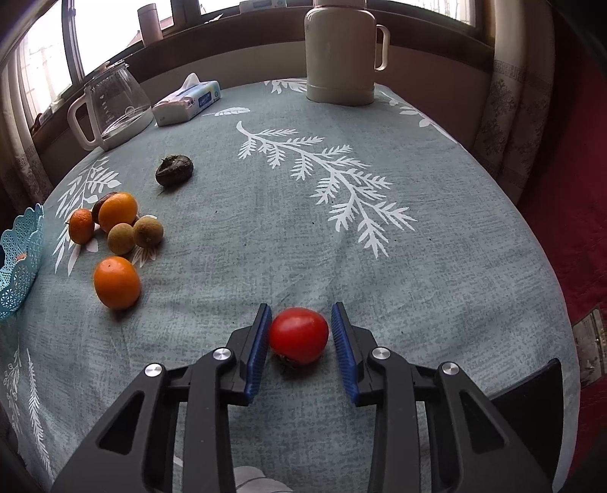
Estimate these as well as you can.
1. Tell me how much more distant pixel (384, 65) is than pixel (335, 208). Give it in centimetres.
14
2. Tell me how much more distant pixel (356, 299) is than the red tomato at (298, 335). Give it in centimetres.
3
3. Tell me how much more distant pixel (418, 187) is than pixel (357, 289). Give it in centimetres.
5
